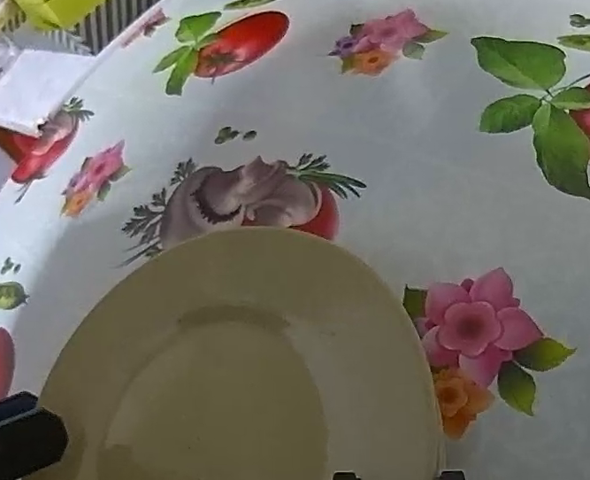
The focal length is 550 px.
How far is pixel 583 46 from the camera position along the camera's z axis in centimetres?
21.7

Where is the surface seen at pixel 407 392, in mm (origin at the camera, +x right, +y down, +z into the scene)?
(27, 37, 127)

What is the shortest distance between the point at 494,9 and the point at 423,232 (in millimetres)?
149

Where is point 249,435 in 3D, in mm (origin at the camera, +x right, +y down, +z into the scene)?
(-14, 55, 149)

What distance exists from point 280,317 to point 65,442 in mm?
86

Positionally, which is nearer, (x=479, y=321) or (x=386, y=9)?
(x=479, y=321)

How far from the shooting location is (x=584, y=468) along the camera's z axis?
0.123 metres

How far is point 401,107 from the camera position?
235 millimetres

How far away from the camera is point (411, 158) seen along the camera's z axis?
21.5 cm

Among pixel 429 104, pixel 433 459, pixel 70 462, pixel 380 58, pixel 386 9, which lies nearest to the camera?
pixel 433 459

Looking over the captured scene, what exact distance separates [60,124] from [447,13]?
0.282 meters

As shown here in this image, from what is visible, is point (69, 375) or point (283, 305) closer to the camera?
point (283, 305)

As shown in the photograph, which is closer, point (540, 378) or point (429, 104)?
point (540, 378)

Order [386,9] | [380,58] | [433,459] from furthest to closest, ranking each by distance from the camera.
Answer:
[386,9]
[380,58]
[433,459]

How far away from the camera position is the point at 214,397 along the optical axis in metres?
0.162

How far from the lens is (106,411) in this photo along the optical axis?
0.175m

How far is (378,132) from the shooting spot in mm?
231

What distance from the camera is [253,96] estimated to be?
28.9 centimetres

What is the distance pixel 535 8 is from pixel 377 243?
16.1cm

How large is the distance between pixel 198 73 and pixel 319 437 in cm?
26.1

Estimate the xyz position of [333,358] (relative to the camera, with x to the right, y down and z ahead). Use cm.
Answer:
(1.0, 3.2, 14.5)

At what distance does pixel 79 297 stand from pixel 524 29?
25.4 cm

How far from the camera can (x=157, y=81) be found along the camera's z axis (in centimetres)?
35.3
